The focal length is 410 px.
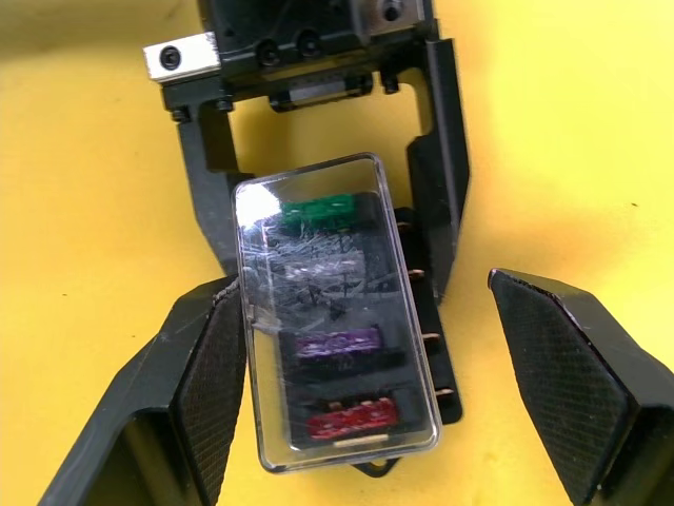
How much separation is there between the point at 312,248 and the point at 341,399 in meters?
0.04

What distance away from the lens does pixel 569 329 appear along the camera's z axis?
7.0 cm

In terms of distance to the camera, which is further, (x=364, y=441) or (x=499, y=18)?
(x=499, y=18)

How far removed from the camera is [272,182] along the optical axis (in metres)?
0.11

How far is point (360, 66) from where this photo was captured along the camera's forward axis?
118 mm

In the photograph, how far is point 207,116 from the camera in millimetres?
120

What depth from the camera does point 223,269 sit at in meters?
0.12

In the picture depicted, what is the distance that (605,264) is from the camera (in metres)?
0.13

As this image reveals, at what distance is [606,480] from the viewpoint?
0.06 meters

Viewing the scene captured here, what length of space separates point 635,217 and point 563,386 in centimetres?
9.2

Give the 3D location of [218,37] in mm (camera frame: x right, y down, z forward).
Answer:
(-29, -52, 100)

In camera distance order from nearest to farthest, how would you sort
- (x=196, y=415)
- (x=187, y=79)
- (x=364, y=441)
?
1. (x=196, y=415)
2. (x=364, y=441)
3. (x=187, y=79)

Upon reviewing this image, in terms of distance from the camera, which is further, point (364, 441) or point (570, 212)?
point (570, 212)

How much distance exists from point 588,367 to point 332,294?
0.05 m

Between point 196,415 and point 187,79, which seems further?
point 187,79

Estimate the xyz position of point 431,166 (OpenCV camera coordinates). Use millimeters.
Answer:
(26, -24, 115)

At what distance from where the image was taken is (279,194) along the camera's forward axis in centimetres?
10.9

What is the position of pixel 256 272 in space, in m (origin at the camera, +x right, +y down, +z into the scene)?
(-0.020, 0.005, 0.103)

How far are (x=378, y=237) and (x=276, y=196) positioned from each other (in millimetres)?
29

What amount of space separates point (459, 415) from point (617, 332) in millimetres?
50

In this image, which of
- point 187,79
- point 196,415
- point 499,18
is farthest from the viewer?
point 499,18

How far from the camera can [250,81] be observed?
11.2cm
